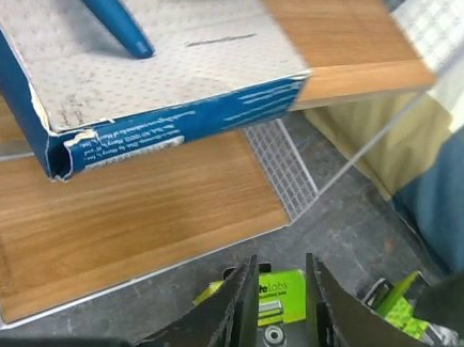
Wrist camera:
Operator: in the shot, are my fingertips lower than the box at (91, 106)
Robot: yes
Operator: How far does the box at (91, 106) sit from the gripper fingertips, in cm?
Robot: 8cm
